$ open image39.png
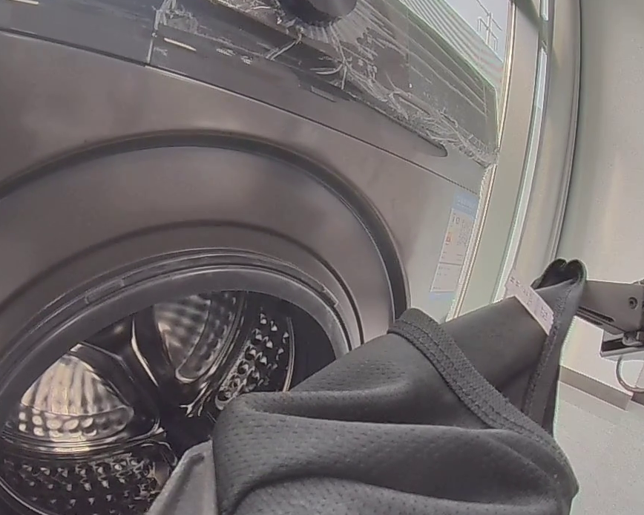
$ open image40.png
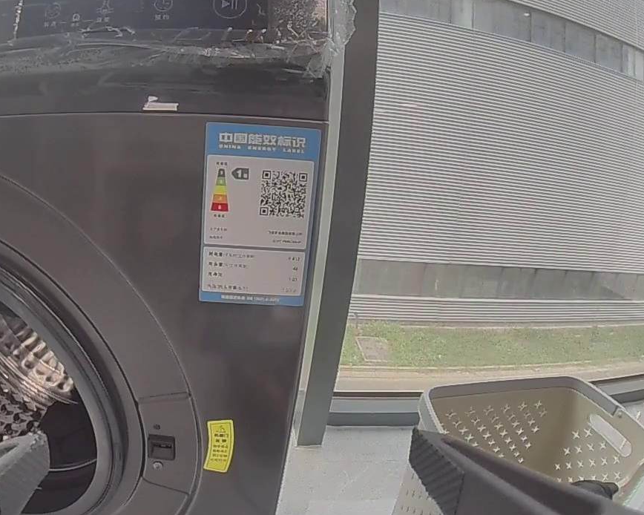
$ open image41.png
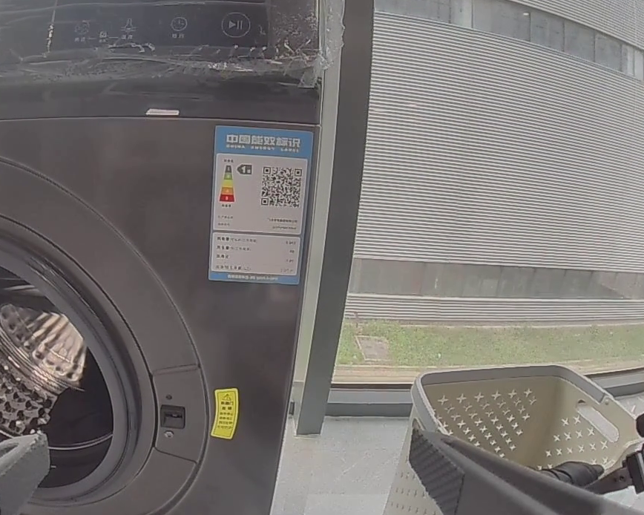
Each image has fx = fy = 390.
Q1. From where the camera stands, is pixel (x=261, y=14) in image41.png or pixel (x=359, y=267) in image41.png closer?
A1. Pixel (x=261, y=14) in image41.png, I think.

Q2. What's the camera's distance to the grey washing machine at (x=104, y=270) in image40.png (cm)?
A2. Somewhere near 22.2 centimetres.

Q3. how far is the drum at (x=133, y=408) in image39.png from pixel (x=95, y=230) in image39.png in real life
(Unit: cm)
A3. roughly 47.5 centimetres

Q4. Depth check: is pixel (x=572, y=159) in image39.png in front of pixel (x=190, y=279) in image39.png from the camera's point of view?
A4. no

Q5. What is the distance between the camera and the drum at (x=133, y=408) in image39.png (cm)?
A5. Looks like 52.8 centimetres.

